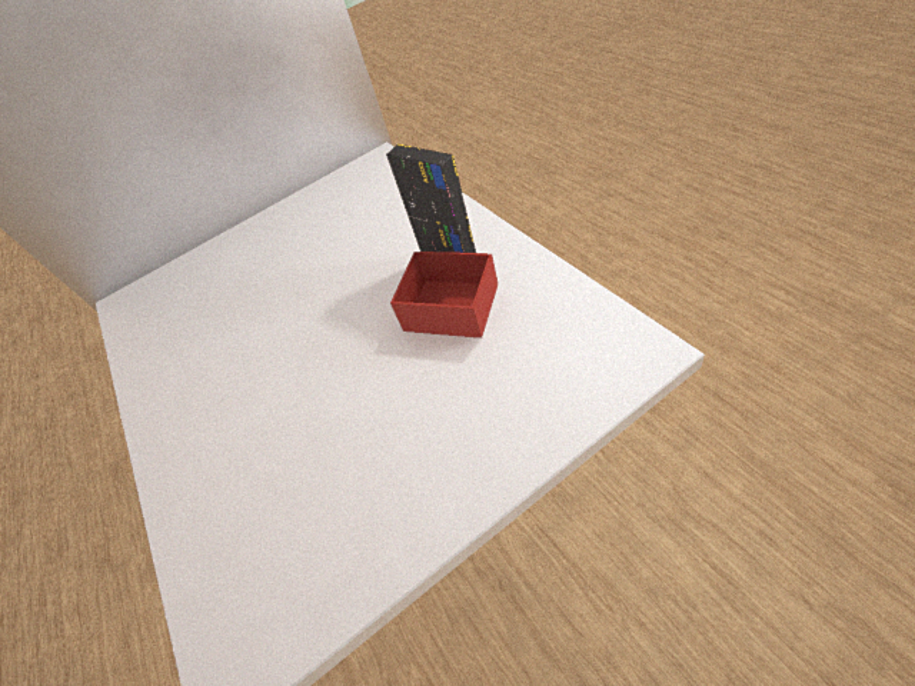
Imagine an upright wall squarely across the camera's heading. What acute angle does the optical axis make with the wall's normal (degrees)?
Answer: Approx. 50 deg
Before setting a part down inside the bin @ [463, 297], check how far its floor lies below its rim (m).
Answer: Approx. 0.057 m
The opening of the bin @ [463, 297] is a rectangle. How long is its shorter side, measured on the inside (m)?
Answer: Approx. 0.095 m
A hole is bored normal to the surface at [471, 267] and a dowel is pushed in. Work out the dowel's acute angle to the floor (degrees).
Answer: Approx. 0 deg
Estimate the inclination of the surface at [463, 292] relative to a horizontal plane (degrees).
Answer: Approx. 0 deg
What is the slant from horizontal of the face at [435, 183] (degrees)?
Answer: Approx. 90 deg
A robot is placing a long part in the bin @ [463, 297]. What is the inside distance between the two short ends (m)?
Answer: Approx. 0.111 m
